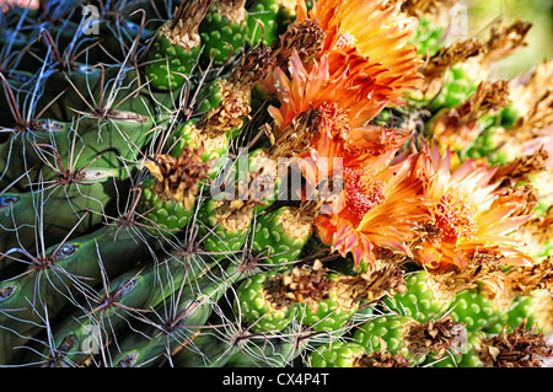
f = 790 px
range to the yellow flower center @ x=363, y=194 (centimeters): 34.0
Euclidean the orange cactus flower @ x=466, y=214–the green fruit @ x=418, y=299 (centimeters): 4.6
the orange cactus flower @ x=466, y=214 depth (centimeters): 36.9
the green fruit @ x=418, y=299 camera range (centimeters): 36.1
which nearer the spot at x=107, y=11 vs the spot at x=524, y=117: spot at x=107, y=11
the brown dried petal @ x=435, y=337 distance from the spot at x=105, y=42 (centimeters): 19.5
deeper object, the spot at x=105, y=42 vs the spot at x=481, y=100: spot at x=481, y=100
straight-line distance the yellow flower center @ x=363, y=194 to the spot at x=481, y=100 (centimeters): 11.0
